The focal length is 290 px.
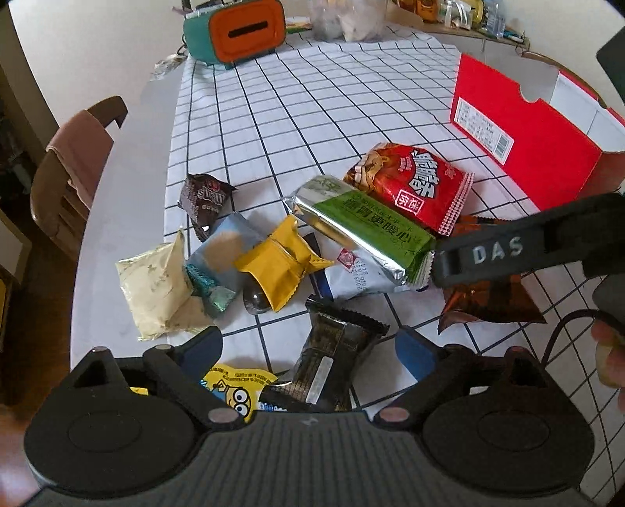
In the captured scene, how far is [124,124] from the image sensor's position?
433mm

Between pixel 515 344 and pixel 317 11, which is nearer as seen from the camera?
pixel 515 344

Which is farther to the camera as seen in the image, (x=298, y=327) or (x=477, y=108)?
(x=477, y=108)

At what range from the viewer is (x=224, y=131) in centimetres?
35.5

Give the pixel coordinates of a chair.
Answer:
[47,195]

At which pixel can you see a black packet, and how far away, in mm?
[340,332], 169 mm

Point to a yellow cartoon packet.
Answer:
(234, 390)

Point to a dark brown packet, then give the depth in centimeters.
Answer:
(206, 199), 24.5 centimeters

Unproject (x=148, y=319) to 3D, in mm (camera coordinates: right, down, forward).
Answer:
(-110, 41, 175)

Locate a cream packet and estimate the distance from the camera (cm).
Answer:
(156, 284), 17.2 cm

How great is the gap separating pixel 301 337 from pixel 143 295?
0.11 metres

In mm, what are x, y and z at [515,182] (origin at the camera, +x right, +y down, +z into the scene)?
(240, -91, 271)

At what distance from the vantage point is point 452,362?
80mm

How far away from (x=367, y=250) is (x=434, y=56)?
24.48 inches

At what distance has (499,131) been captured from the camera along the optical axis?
262 millimetres

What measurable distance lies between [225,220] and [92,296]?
162mm

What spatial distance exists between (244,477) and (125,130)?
0.57 meters

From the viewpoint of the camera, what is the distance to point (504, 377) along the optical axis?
2.67 inches

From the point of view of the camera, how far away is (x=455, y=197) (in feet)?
0.75

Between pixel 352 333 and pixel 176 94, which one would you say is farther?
pixel 176 94

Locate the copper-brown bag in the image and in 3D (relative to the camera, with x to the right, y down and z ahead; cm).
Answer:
(488, 304), at (11.5, 2.9, 16.1)

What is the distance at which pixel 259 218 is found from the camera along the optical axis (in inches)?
10.38

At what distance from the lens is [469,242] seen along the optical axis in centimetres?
9.7
